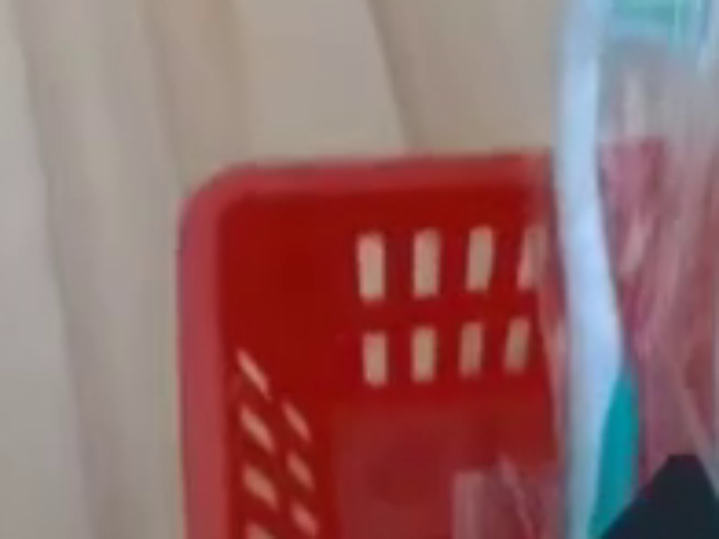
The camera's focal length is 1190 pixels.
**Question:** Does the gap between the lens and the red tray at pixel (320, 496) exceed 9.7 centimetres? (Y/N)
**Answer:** Y

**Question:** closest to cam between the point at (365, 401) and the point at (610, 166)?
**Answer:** The point at (365, 401) and the point at (610, 166) differ in depth, and the closer of them is the point at (610, 166).

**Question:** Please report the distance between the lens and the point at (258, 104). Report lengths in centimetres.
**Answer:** The depth of the point at (258, 104) is 21.3 centimetres.

